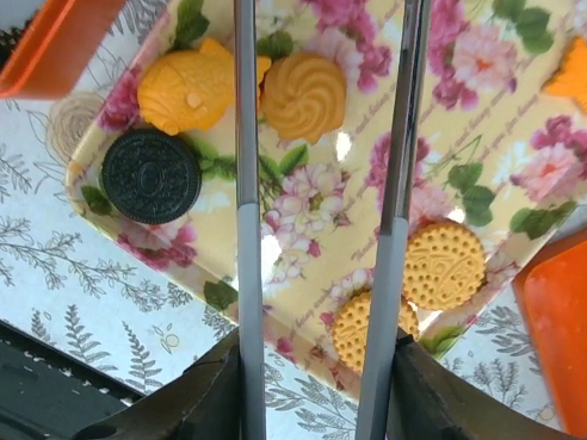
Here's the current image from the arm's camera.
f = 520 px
To narrow the gap between the black cookie at (150, 175) and the golden cookie at (445, 253) by nudging only the golden cookie at (445, 253), which side of the golden cookie at (445, 253) do you touch, left or right, in the camera's view?
[A] left [B] right
B

Which way, leftward or rightward in the camera's view, must the golden cookie at (445, 253) be slid to knock into the black cookie at (150, 175)?
[A] leftward [B] rightward
A

